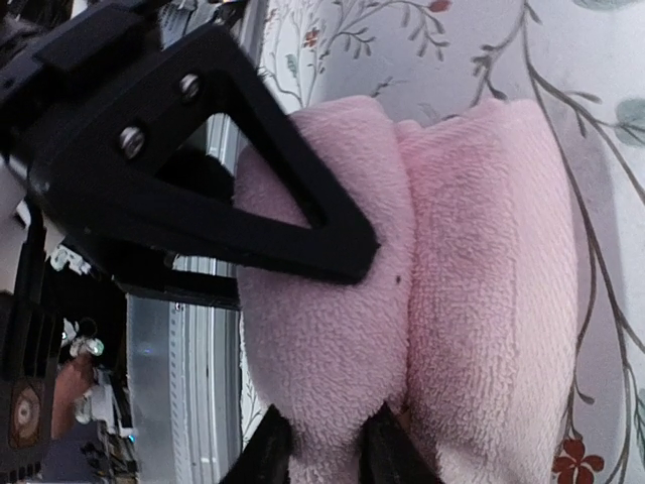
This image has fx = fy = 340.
Determine the left-right offset of the pink towel located at [458, 325] from the fingertips.
(1) 3.0 centimeters left
(2) 3.0 centimeters right
(2) 3.0 centimeters right
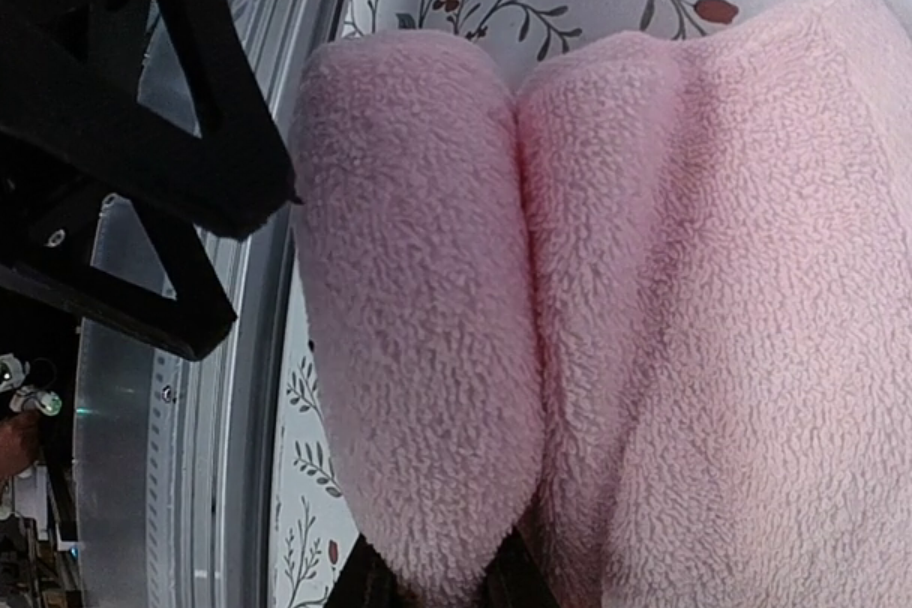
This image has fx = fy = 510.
Determine the left-right offset of the pink towel located at [717, 209] from the fingertips.
(1) 5.2 centimeters right
(2) 5.2 centimeters left
(1) 5.2 centimeters right
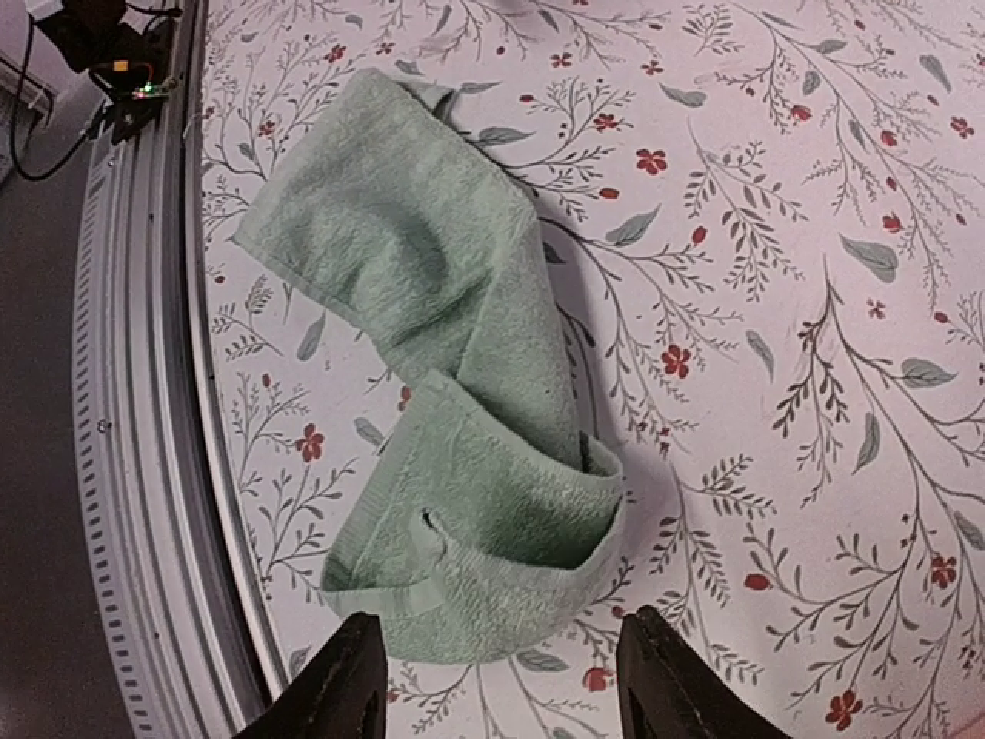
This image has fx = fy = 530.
Determine the left-right offset of the green towel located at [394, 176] from the fingertips.
(1) 5.5 centimeters right
(2) 5.5 centimeters left
(2) 5.5 centimeters left
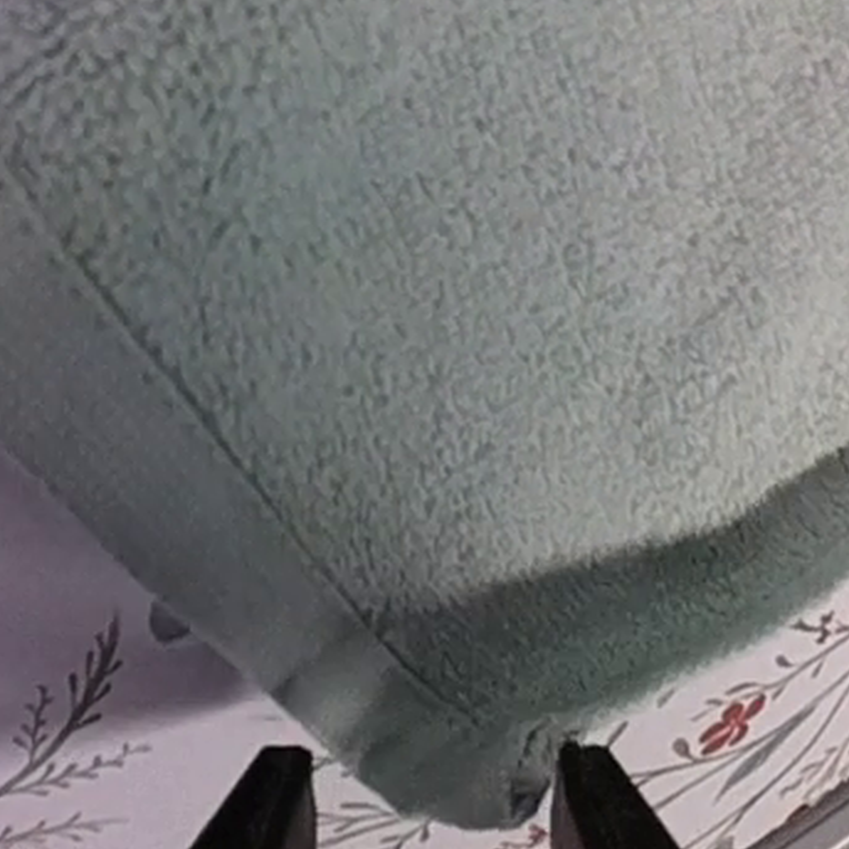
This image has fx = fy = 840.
Determine the left-right offset of the sage green towel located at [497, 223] from the fingertips. Give it in cm.
0.7 centimeters right.
